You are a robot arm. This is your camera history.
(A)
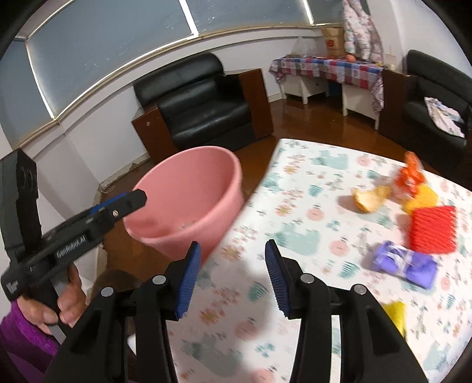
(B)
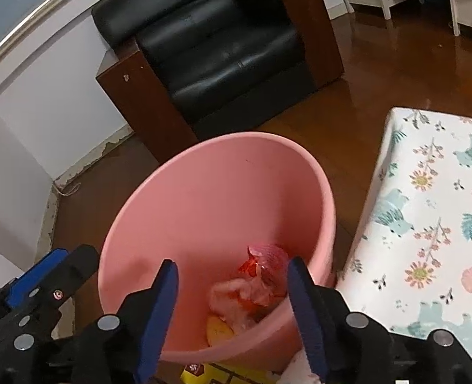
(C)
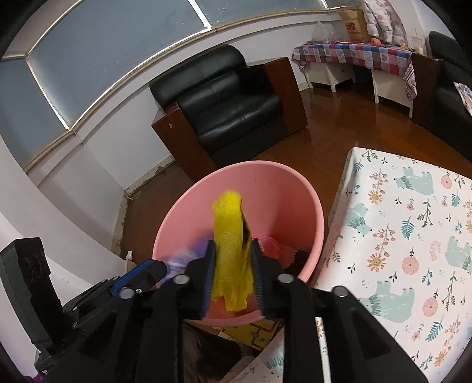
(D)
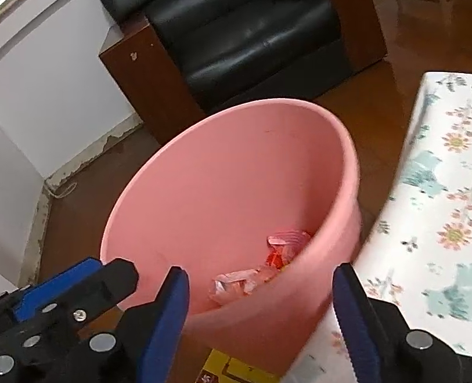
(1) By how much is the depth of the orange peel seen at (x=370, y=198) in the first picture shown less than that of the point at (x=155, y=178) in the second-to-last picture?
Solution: 59.1 in.
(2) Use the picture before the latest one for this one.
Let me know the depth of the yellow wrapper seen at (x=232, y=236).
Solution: 4.8 in.
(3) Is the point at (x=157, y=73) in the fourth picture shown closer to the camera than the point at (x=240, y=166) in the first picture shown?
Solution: Yes.
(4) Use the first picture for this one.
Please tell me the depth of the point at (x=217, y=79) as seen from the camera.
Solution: 49.0 in.
